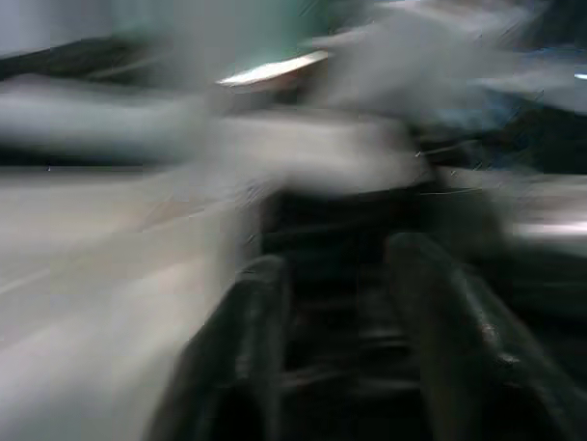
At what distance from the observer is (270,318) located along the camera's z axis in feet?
0.238

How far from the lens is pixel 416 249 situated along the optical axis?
8.4 cm

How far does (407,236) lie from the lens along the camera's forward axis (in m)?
0.092

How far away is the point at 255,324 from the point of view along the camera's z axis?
0.069m

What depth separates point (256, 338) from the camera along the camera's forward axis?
0.068 m

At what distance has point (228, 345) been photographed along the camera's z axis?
0.063 m

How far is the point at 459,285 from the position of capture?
73 millimetres

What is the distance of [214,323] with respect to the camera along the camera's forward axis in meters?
0.068

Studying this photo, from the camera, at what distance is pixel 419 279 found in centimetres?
7.7
